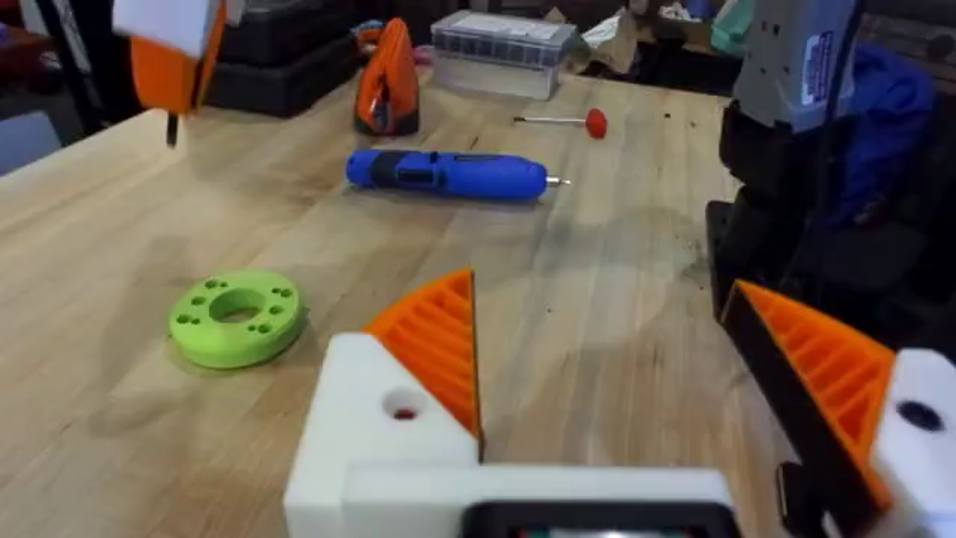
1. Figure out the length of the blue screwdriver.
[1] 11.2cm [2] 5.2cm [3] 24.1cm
3
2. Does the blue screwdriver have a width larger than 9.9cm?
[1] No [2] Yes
1
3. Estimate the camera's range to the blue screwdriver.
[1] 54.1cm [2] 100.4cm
1
